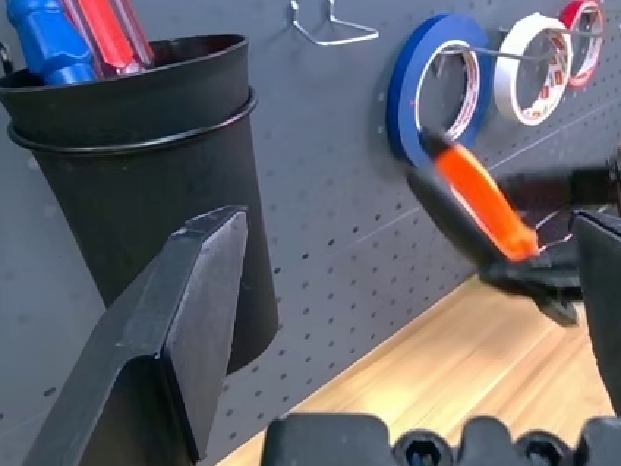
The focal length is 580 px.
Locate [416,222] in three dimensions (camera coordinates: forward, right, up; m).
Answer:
(0.473, 0.088, 0.010)

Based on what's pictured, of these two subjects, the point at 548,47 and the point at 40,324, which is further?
the point at 548,47

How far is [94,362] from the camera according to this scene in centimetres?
8.2

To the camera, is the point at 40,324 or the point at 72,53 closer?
the point at 72,53

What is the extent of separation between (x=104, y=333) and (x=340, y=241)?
13.15 inches

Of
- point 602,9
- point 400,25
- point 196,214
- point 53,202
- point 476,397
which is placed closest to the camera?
point 196,214

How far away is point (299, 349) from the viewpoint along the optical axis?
0.433m

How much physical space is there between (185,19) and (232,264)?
0.641ft

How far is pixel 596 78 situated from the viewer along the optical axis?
621mm

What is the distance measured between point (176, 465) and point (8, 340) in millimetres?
222

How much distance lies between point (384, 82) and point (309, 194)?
0.300 ft

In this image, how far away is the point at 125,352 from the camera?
0.083m

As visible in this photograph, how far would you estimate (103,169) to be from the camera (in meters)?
0.180

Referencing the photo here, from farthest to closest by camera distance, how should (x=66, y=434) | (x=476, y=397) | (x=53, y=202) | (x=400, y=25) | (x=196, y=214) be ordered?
(x=476, y=397) > (x=400, y=25) > (x=53, y=202) > (x=196, y=214) > (x=66, y=434)

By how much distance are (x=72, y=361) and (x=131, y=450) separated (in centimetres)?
25.1

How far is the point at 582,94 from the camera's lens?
0.610 metres

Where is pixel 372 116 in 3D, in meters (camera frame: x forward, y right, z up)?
(0.389, 0.043, 0.080)

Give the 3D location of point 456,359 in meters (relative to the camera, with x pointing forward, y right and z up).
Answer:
(0.490, 0.124, -0.107)

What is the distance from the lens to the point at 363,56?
36.1 centimetres

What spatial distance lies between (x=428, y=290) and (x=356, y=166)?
182mm

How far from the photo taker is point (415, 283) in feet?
1.676

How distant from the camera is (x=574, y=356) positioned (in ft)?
1.593
